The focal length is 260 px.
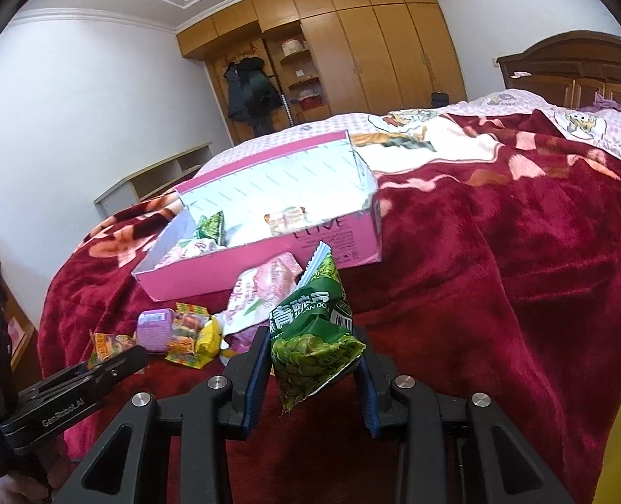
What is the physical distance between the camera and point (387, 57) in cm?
211.2

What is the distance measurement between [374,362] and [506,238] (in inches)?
7.36

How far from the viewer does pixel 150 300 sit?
0.924 feet

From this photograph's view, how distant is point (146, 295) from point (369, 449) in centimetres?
31.3

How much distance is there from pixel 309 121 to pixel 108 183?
7.499 ft

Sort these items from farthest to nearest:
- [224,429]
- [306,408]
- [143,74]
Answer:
[143,74] → [306,408] → [224,429]

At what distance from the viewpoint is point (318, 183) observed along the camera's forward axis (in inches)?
13.65

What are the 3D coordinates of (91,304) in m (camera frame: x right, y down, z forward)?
(-0.333, 0.073, 0.285)

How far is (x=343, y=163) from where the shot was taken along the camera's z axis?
1.059ft

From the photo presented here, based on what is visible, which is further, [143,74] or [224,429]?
[143,74]

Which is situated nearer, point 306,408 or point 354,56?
point 306,408

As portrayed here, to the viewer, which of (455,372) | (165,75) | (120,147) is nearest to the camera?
(455,372)

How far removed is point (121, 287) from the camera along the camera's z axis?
0.30 m

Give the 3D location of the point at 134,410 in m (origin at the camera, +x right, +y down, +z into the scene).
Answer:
(-0.054, 0.047, 0.054)

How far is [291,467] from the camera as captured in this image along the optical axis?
0.343 feet

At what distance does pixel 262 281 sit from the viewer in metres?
0.20

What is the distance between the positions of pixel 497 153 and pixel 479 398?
1.455 feet

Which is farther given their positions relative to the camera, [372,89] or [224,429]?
[372,89]

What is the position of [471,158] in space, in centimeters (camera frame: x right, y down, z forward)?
(29.5, -17.8, 39.3)

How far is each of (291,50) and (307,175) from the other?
3.07m

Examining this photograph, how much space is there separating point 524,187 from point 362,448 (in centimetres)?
31.6

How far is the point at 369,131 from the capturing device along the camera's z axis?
799 mm

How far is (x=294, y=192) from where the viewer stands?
359 mm
